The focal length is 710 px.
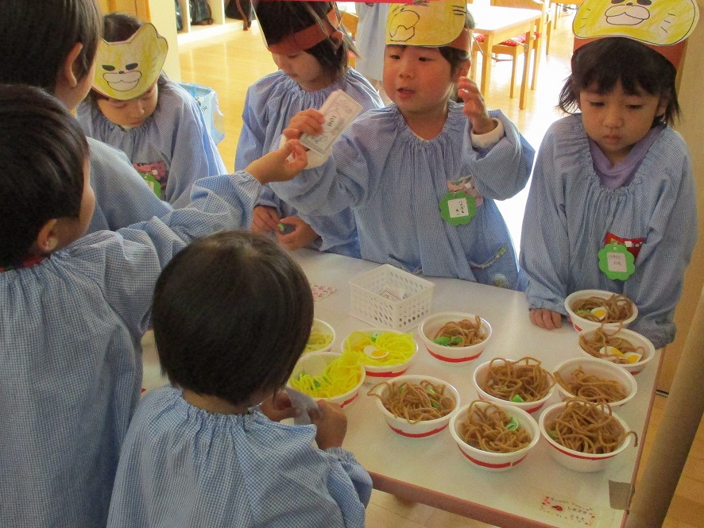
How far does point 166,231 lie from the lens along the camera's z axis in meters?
1.19

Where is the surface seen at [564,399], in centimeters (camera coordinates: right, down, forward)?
(39, 25, 130)

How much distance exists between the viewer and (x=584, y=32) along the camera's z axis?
1.60 meters

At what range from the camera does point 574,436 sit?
118 centimetres

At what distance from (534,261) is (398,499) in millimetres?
865

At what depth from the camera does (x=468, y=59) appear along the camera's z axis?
184cm

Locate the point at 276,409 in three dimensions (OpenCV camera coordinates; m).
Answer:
(-0.13, 0.24, 1.18)

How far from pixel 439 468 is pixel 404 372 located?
0.84 ft

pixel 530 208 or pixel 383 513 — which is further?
pixel 383 513

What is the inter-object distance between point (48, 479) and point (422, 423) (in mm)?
602

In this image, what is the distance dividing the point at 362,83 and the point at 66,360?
1.39 m

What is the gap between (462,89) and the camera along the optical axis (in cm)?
167

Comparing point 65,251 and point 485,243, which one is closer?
point 65,251

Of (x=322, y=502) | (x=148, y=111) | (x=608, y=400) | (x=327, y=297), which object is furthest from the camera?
(x=148, y=111)

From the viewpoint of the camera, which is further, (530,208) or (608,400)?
(530,208)

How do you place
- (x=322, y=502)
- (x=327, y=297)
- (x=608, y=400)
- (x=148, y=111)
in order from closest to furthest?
(x=322, y=502) → (x=608, y=400) → (x=327, y=297) → (x=148, y=111)

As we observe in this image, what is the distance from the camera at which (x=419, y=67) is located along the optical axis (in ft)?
5.79

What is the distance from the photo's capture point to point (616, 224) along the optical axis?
168 centimetres

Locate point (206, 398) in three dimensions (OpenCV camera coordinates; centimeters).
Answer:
(-21, 19, 100)

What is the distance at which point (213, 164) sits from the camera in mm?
2210

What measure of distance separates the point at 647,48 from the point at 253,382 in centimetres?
120

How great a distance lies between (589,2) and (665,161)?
41 centimetres

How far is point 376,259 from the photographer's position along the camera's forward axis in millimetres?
2004
